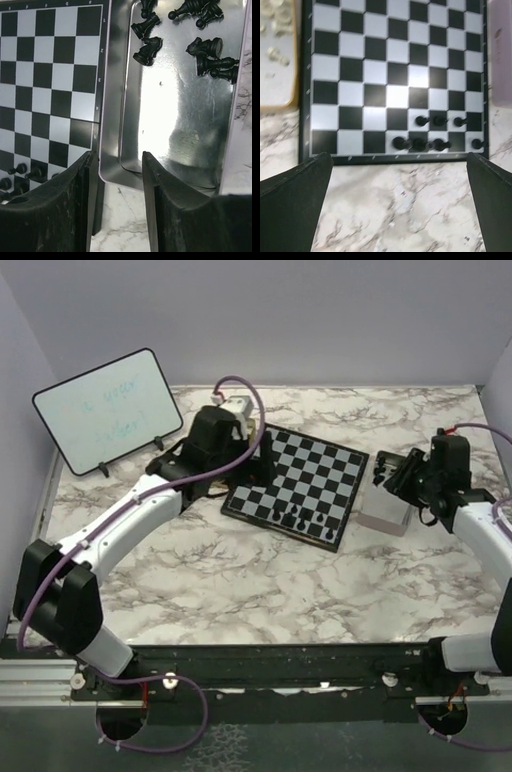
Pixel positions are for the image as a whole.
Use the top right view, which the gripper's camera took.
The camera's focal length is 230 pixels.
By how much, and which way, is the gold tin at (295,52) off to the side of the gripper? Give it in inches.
5.2 inches to the left.
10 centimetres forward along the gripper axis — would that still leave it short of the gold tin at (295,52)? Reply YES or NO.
YES
